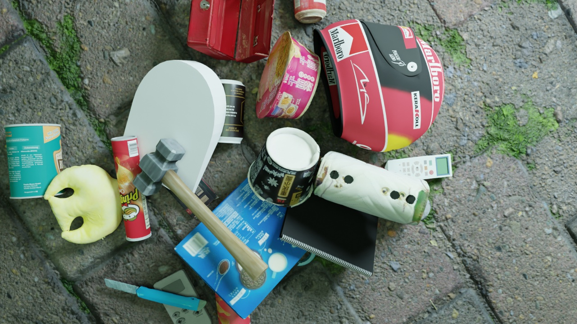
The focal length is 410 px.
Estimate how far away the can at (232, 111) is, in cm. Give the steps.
Edges: (233, 79), (231, 143)
Real size parallel to the image plane ≈ 13.4 cm
Size in pixels = √((233 - 231)² + (143 - 79)²) = 64 px
Distance = focal length · real size / size in pixels = 410 · 13.4 / 64 = 85.8 cm
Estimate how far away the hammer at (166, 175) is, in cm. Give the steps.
Edges: (148, 154), (256, 280)
Real size parallel to the image plane ≈ 31.7 cm
Size in pixels = √((256 - 148)² + (280 - 154)²) = 166 px
Distance = focal length · real size / size in pixels = 410 · 31.7 / 166 = 78.3 cm
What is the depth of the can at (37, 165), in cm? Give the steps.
Edges: (33, 123), (33, 197)
Real size parallel to the image plane ≈ 15.2 cm
Size in pixels = 197 - 123 = 74 px
Distance = focal length · real size / size in pixels = 410 · 15.2 / 74 = 84.2 cm
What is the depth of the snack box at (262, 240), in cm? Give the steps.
Edges: (207, 284), (285, 207)
Real size parallel to the image plane ≈ 22.6 cm
Size in pixels = √((285 - 207)² + (284 - 207)²) = 110 px
Distance = focal length · real size / size in pixels = 410 · 22.6 / 110 = 84.2 cm
